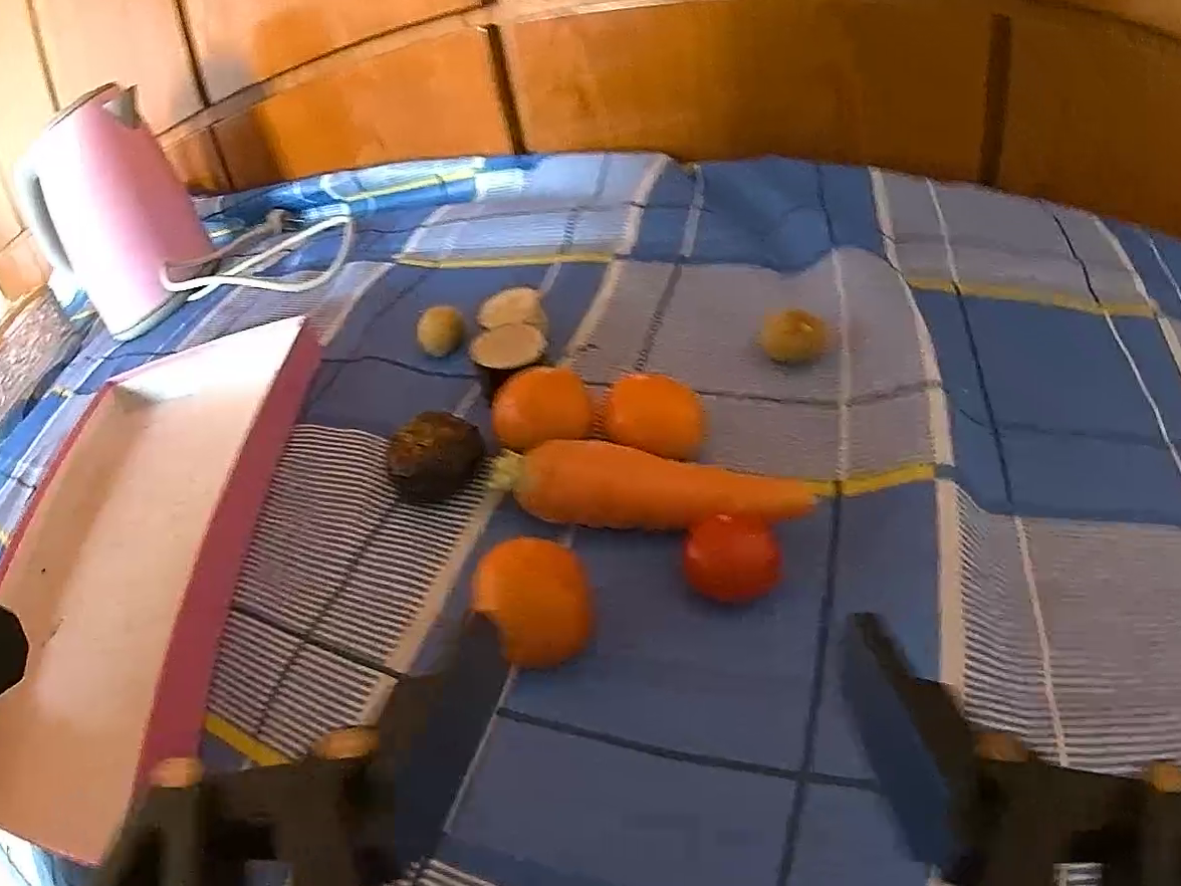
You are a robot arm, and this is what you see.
The z-distance from the camera to the cut fruit at (511, 347) is 27.1cm.
A gripper closing on the carrot needs an opening of about 2.5cm.
The true width of the red tomato is 3.1cm.
Taking its longest dimension, the carrot measures about 9.9cm.
In the depth comparison of the red tomato and the dark wrinkled fruit at (434, 454), the closer one is the red tomato.
The z-distance from the camera to the checked blue bedcover is 21.6cm.
